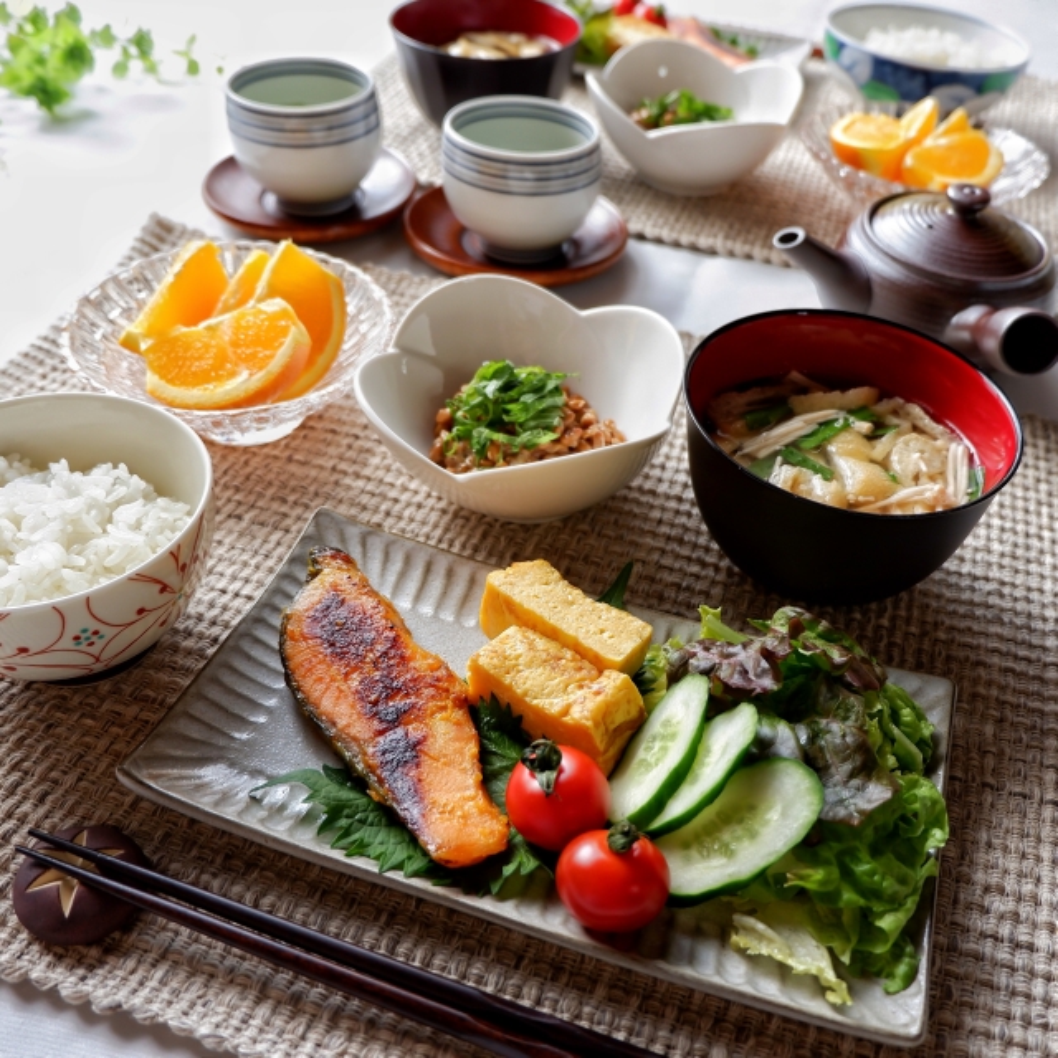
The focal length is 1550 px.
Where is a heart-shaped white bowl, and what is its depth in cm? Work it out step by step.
Position in the image: (543, 339)
Endpoints: (354, 382), (675, 395)
Apparent size = sqrt((675 - 354)^2 + (395 - 382)^2) = 321 px
Physical size: about 12.2 cm
Depth = focal length * physical size / apparent size = 1550 * 12.2 / 321 = 58.9 cm
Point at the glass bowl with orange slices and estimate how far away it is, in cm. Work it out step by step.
Position in the image: (232, 336)
Endpoints: (63, 339), (390, 326)
Apparent size = sqrt((390 - 63)^2 + (339 - 326)^2) = 327 px
Physical size: about 12.6 cm
Depth = focal length * physical size / apparent size = 1550 * 12.6 / 327 = 59.7 cm
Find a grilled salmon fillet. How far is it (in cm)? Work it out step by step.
Position in the image: (389, 710)
Endpoints: (309, 554), (481, 858)
Apparent size = sqrt((481 - 309)^2 + (858 - 554)^2) = 349 px
Physical size: about 10.6 cm
Depth = focal length * physical size / apparent size = 1550 * 10.6 / 349 = 47.1 cm
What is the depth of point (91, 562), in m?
0.485
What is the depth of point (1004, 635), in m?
0.541
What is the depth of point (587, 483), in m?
0.543
